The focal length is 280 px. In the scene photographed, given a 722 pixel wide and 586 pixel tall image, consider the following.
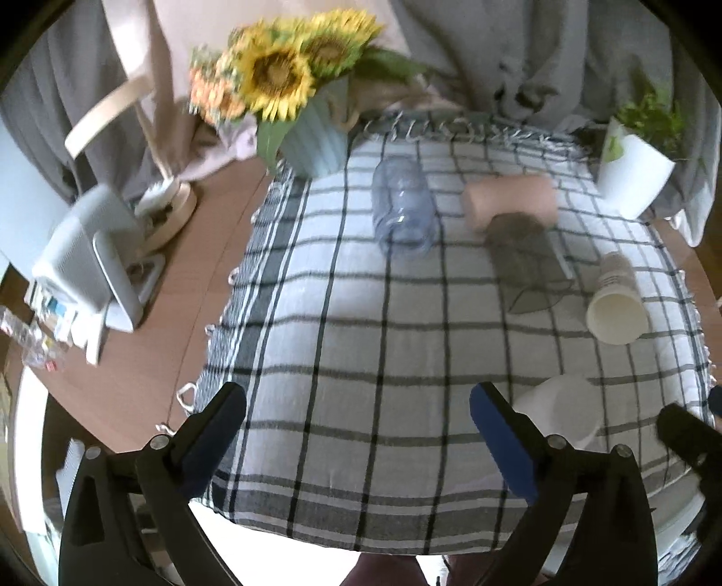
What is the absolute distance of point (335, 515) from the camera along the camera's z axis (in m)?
0.18

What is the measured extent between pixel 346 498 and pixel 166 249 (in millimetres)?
475

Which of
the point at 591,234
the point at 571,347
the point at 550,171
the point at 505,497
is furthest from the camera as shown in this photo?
the point at 550,171

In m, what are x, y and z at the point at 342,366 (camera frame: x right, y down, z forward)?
(-0.014, 0.056, 0.254)

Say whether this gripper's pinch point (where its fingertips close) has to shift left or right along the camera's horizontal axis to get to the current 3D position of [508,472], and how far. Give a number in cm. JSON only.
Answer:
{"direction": "right", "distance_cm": 4.9}

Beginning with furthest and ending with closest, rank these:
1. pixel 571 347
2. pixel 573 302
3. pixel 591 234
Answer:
pixel 591 234
pixel 573 302
pixel 571 347

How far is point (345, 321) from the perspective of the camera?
0.909 ft

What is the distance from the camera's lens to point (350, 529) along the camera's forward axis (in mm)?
177

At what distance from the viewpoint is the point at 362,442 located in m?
0.22

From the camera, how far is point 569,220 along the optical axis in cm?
30.7

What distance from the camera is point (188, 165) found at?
0.51 metres

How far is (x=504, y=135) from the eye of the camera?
15.73 inches

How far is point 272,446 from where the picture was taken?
223 mm

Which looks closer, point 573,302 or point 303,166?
point 573,302

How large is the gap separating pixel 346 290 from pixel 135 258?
424 mm

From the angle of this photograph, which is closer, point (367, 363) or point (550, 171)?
point (367, 363)

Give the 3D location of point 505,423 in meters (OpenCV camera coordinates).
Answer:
(0.049, 0.039, 0.077)

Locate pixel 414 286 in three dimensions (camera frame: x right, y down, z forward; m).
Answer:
(0.059, -0.021, 0.287)

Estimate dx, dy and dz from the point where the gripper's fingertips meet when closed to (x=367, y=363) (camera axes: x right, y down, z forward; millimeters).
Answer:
(9, 18, 121)

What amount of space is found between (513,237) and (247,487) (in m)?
0.35

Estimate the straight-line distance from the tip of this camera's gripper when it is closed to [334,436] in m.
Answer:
0.12

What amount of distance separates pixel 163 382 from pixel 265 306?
0.17 meters

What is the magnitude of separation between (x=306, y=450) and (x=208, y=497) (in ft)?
0.40

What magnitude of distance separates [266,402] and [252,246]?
0.21m

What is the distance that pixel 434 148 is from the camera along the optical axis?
42.2 cm

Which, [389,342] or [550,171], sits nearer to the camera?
[389,342]

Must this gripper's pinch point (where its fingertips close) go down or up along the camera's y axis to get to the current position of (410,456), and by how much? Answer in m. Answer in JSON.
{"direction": "down", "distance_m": 0.091}
